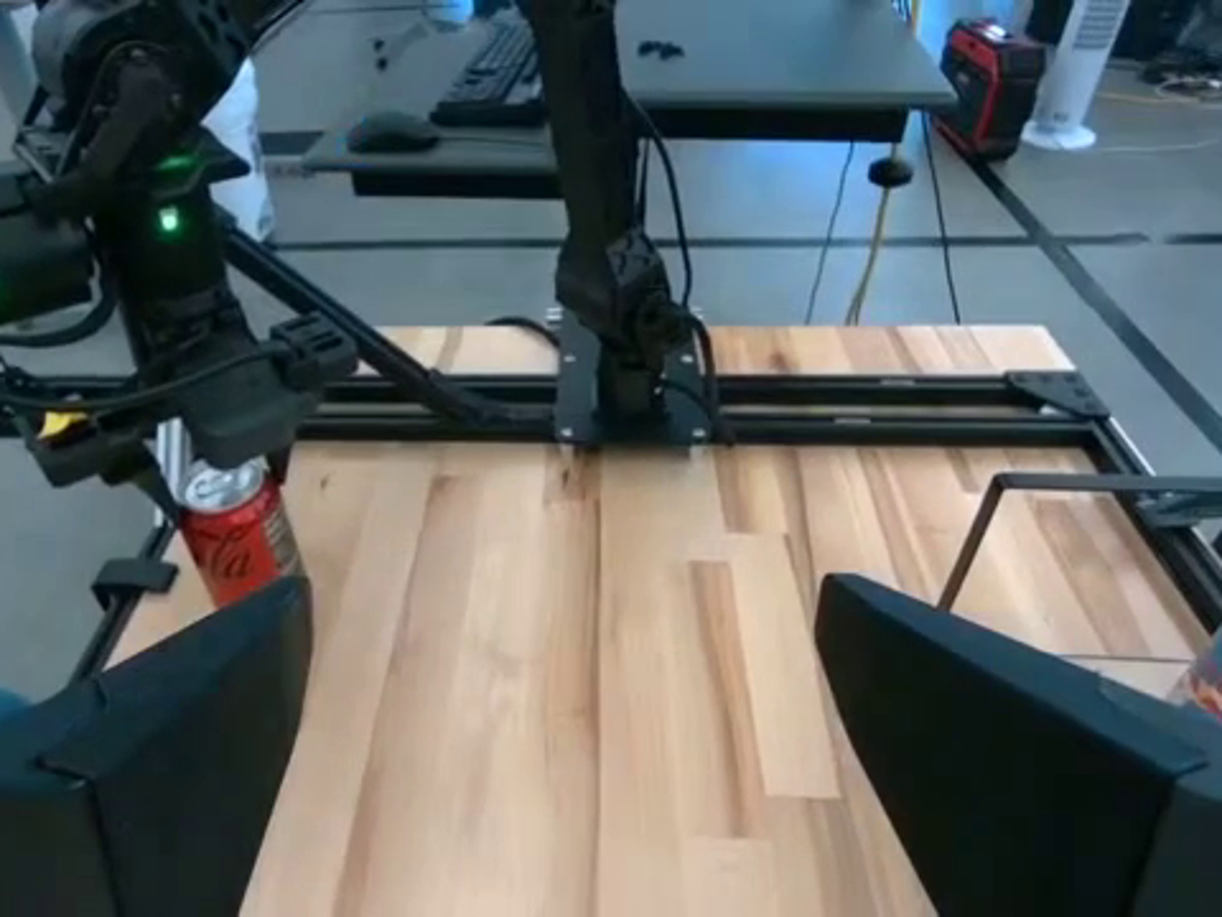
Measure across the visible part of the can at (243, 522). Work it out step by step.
True size ≈ 6.7 cm
Edge pixels: (185, 542), (284, 509)
Size in pixels = sqrt((284 - 185)^2 + (542 - 509)^2) = 104 px
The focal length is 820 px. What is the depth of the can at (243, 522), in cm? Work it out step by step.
Distance from the camera = focal length * true size / size in pixels = 820 * 6.7 / 104 = 52.8 cm
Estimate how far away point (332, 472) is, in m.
0.697
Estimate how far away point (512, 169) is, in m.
1.036
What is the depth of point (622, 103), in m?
0.523
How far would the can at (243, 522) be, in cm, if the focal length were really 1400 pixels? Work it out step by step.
Distance from the camera = focal length * true size / size in pixels = 1400 * 6.7 / 104 = 90.2 cm
